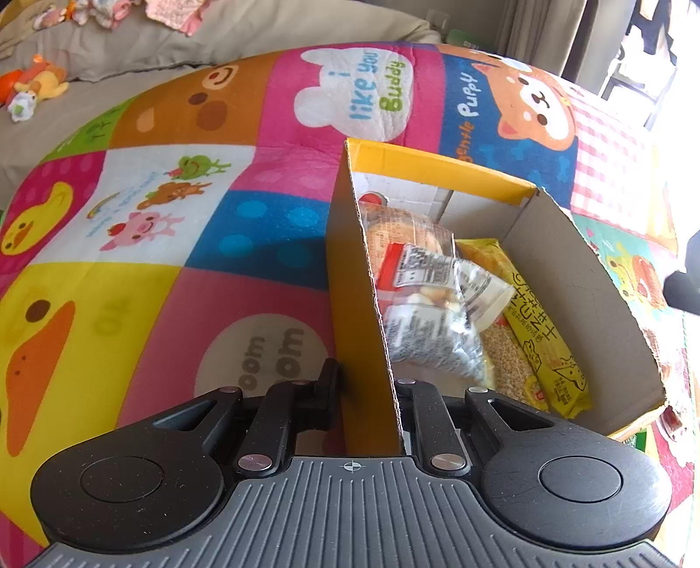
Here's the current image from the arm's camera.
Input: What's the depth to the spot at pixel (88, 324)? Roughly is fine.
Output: Its depth is about 15 cm.
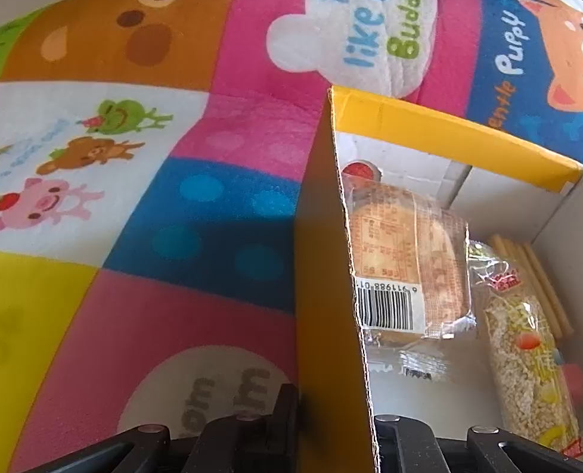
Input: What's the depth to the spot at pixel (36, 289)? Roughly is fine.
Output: Its depth is about 18 cm.
